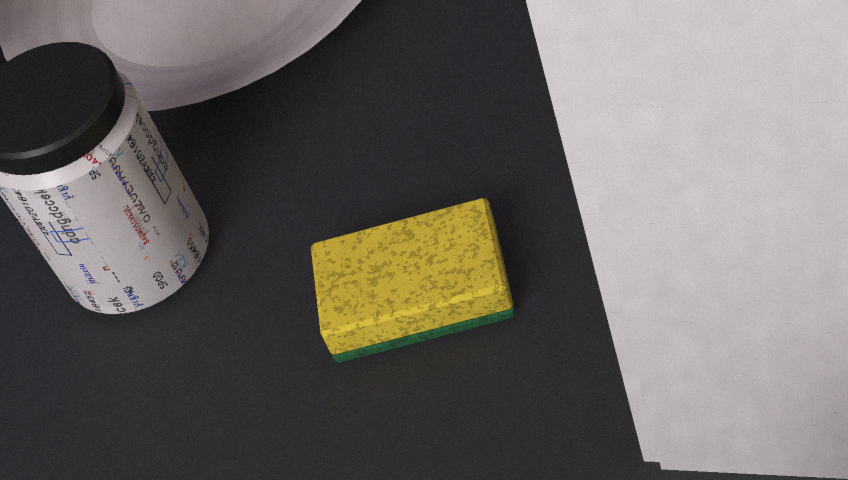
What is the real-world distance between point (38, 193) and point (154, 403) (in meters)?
0.115

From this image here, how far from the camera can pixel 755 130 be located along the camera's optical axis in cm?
46.7

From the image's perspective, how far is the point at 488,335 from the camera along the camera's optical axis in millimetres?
708

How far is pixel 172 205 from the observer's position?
0.741 metres

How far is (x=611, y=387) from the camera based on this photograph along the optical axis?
674mm

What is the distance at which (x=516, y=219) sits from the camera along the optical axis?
2.452 ft

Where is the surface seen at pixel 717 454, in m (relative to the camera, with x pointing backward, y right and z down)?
(-0.625, 0.120, 0.087)

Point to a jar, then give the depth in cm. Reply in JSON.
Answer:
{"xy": [95, 180], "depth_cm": 69.5}

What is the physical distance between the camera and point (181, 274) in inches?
29.96

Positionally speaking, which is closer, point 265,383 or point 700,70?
point 700,70

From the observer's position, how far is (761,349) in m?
0.559

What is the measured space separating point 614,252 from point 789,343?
77mm

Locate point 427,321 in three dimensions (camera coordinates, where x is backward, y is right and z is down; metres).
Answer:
(-0.703, 0.002, 0.037)

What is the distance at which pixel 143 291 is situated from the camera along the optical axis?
2.470ft

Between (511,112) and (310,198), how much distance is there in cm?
11.3

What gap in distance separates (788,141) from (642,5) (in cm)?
7.0

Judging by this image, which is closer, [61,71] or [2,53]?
[61,71]

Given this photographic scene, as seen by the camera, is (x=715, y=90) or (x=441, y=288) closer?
(x=715, y=90)
